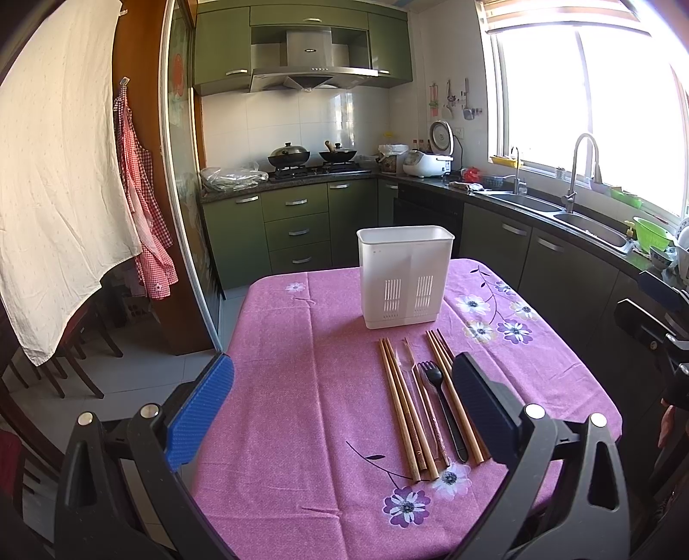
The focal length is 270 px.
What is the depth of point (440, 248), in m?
0.369
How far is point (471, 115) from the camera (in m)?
1.427
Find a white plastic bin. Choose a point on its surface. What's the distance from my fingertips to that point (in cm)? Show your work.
Where the fingertips would meet: at (341, 351), depth: about 13.1 cm
White plastic bin: at (403, 263), depth: about 37.6 cm
Ahead = object depth - fingertip depth = 37.6 - 13.1 = 24.5 cm
Right of the fingertips: about 8.9 cm
Down from the fingertips: about -6.2 cm
Total distance = sqrt(ahead^2 + right^2 + down^2) = sqrt(24.5^2 + 8.9^2 + (-6.2)^2) = 26.8 cm
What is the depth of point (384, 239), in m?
0.415
